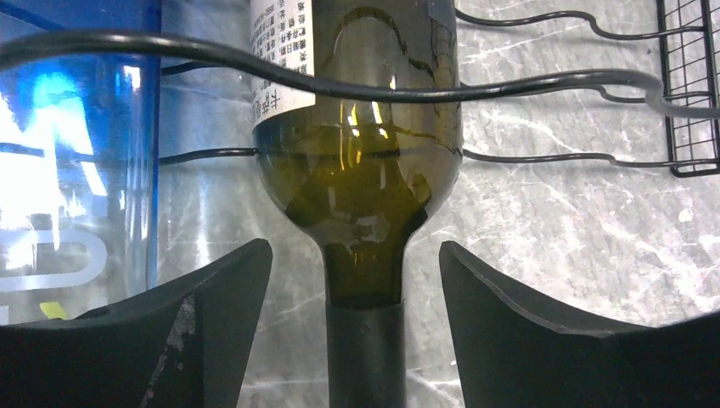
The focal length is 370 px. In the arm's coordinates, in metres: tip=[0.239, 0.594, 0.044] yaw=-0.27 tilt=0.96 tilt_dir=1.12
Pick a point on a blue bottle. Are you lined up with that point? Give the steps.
Blue bottle: pixel (76, 170)
Going straight down, the gripper lands at: (352, 248)
Gap right in the image: about -0.110 m
Gap up in the image: about 0.032 m
Image right, in the arm's axes = (cos(yaw), sin(yaw)) = (cos(-0.27), sin(-0.27)) = (0.964, -0.267)
Image up, in the arm's axes = (-sin(yaw), cos(yaw)) = (0.267, 0.964)
Move = gap right * image right + gap up * image up = -0.110 * (0.964, -0.267) + 0.032 * (0.267, 0.964) = (-0.097, 0.060) m
New position = tip + move = (0.239, 0.594) + (-0.097, 0.060) = (0.142, 0.654) m
Length of the move = sqrt((-0.097)^2 + 0.060^2) = 0.114 m
Lined up (within 0.02 m)? 0.114 >= 0.02, so no
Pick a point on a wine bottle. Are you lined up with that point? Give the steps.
Wine bottle: pixel (357, 161)
Going straight down, the gripper lands at: (352, 248)
Gap right in the image: about -0.008 m
Gap up in the image: about 0.027 m
Image right, in the arm's axes = (cos(yaw), sin(yaw)) = (cos(-0.27), sin(-0.27)) = (0.964, -0.267)
Image up, in the arm's axes = (-sin(yaw), cos(yaw)) = (0.267, 0.964)
Move = gap right * image right + gap up * image up = -0.008 * (0.964, -0.267) + 0.027 * (0.267, 0.964) = (-0.001, 0.028) m
New position = tip + move = (0.239, 0.594) + (-0.001, 0.028) = (0.238, 0.622) m
Length of the move = sqrt((-0.001)^2 + 0.028^2) = 0.028 m
Lined up (within 0.02 m)? 0.028 >= 0.02, so no
